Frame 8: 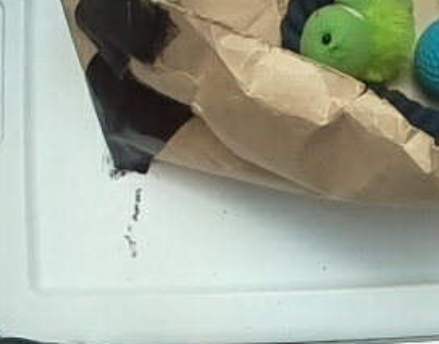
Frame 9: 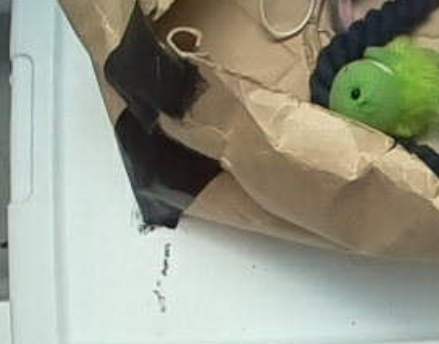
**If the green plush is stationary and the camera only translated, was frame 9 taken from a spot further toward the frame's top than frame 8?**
yes

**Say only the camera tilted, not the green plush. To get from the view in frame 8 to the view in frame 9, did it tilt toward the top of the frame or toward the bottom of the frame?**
toward the top of the frame

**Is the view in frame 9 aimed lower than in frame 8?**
no

